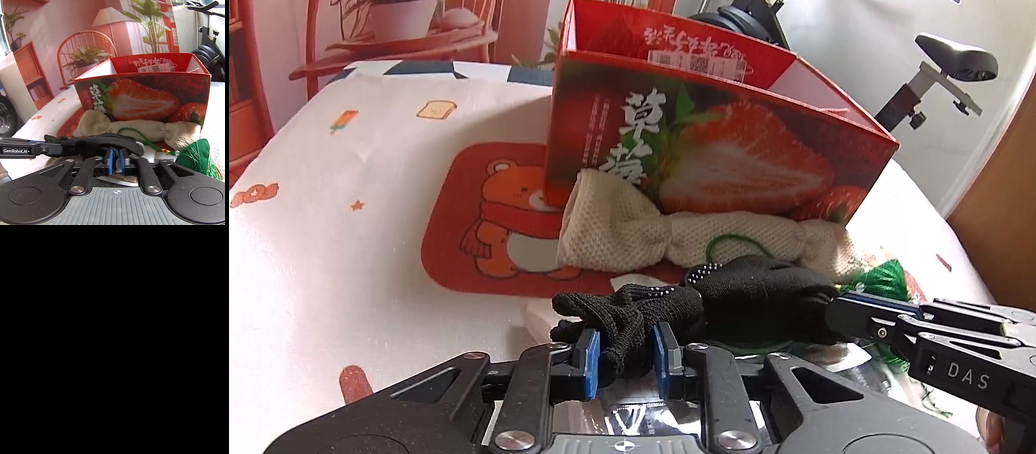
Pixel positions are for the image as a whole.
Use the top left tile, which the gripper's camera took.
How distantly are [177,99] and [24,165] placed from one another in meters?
0.42

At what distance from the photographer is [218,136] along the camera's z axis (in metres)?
0.21

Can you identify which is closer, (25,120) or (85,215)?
(85,215)

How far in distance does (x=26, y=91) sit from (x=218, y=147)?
155.7cm

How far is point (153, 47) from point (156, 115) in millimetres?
779

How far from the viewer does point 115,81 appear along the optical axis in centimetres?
26.5

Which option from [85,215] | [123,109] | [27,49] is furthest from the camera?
[27,49]

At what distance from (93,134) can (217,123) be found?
1.015 feet

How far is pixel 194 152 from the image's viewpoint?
0.480ft

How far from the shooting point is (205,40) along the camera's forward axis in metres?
0.75

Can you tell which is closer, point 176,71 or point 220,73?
point 176,71

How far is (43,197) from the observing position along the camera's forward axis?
0.04m

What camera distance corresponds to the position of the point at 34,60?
78.7 centimetres

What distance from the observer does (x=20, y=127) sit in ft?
4.13

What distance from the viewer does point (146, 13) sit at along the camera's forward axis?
0.70 m

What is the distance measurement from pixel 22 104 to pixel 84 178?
157.4cm

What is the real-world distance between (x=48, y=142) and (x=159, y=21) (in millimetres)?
1000

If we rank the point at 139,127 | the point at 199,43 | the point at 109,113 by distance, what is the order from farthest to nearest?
the point at 199,43, the point at 109,113, the point at 139,127

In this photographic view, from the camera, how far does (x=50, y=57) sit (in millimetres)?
805

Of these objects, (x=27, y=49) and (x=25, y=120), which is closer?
(x=27, y=49)

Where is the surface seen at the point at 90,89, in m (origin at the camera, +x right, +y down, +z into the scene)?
(-0.053, -0.055, 0.308)

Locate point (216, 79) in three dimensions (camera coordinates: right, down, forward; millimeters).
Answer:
(845, -289, 790)

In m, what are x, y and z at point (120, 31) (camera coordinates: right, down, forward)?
(0.053, -0.564, 0.769)
